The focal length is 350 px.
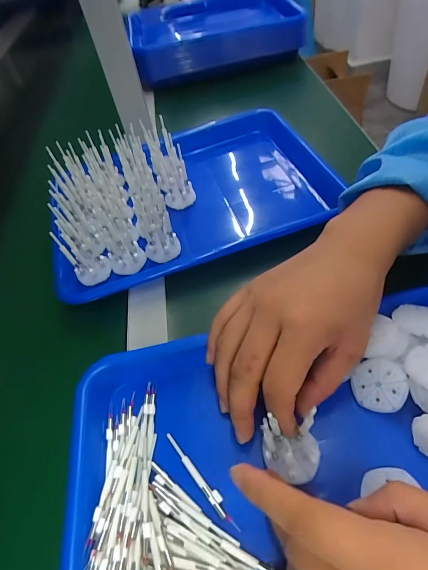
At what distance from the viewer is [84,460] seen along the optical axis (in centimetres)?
25.6

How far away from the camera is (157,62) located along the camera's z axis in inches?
24.52

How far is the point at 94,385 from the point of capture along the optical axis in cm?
28.5

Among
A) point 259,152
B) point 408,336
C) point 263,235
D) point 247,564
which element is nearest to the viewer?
point 247,564

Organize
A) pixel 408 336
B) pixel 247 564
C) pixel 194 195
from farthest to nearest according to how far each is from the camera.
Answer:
pixel 194 195 → pixel 408 336 → pixel 247 564

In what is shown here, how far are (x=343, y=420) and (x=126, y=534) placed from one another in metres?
0.170

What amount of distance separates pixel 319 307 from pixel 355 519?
0.381 feet

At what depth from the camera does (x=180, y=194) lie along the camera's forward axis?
1.410ft

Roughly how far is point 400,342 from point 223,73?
0.611 m

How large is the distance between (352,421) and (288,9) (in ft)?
2.895

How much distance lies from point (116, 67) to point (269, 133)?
223 mm

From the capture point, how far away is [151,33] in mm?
728

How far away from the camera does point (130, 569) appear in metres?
0.209

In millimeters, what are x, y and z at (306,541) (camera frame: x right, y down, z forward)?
(44, 122, 166)

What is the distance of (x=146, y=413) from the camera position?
278 mm

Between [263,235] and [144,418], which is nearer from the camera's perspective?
[144,418]

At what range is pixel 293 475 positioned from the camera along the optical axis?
0.236 meters

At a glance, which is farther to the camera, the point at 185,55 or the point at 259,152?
the point at 185,55

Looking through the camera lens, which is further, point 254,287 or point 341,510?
point 254,287

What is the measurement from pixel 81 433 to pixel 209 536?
0.386ft

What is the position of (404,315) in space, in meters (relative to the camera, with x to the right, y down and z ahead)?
(0.152, 0.024, 0.277)

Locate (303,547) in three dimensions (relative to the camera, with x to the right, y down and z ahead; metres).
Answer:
(0.043, 0.126, 0.167)

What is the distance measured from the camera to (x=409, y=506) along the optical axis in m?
0.181
